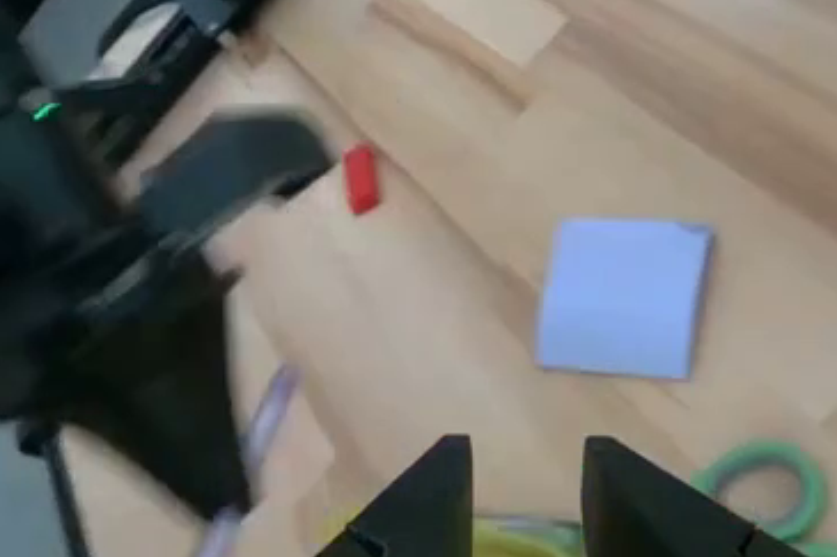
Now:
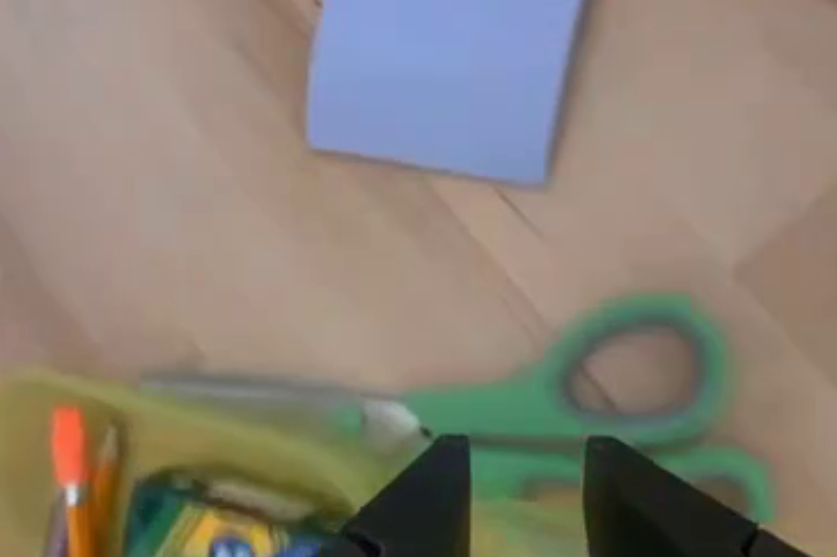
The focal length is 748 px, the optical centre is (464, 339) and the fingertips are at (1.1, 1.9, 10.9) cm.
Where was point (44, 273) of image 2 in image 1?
[366, 453]
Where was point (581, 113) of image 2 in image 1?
[710, 335]
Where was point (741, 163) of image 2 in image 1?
[819, 356]
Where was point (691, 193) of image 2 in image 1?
[787, 377]
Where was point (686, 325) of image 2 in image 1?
[791, 461]
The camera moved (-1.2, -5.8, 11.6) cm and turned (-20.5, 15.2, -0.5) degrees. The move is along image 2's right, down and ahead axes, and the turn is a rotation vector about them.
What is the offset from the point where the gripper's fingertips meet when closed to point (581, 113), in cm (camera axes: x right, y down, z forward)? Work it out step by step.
Match in image 1: (710, 335)
Lens distortion: small
Without the rotation = (710, 335) rotated by (20.5, -15.2, 0.5) degrees = (512, 62)
Parallax in x = 512 − 581 = -69 px
Pixels from centre = 512 − 464 = 48 px
Depth = (focal length × move right − pixels from centre × move ahead) ÷ parallax = (748 × (-1.2) − 48 × 11.6) ÷ (-69) = (-897.6 − 556.8) ÷ (-69) = -1454.4 ÷ (-69) = 21.1 cm
Right of the camera = (x − centre x) × depth ÷ focal length = (581 − 464) × 21.1 ÷ 748 = 3.3 cm
Down from the camera = (y − centre y) × depth ÷ focal length = (113 − 339) × 21.1 ÷ 748 = -6.4 cm
From the fingertips = (right, down, depth) − fingertips = (3.3, -6.4, 21.1) − (1.1, 1.9, 10.9) = (2.2, -8.3, 10.2) cm
Is that point where the fingertips would close? no
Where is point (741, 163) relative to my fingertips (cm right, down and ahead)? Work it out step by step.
Match in image 1: (819, 356)
Lens distortion: small
Without the rotation = (819, 356) rotated by (20.5, -15.2, 0.5) degrees = (610, 90)
Parallax in x = 610 − 741 = -131 px
Pixels from centre = 610 − 464 = 146 px
Depth = (focal length × move right − pixels from centre × move ahead) ÷ parallax = (748 × (-1.2) − 146 × 11.6) ÷ (-131) = (-897.6 − 1693.6) ÷ (-131) = -2591.2 ÷ (-131) = 19.8 cm
Right of the camera = (x − centre x) × depth ÷ focal length = (741 − 464) × 19.8 ÷ 748 = 7.3 cm
Down from the camera = (y − centre y) × depth ÷ focal length = (163 − 339) × 19.8 ÷ 748 = -4.7 cm
From the fingertips = (right, down, depth) − fingertips = (7.3, -4.7, 19.8) − (1.1, 1.9, 10.9) = (6.2, -6.6, 8.9) cm
Is that point where the fingertips would close? no
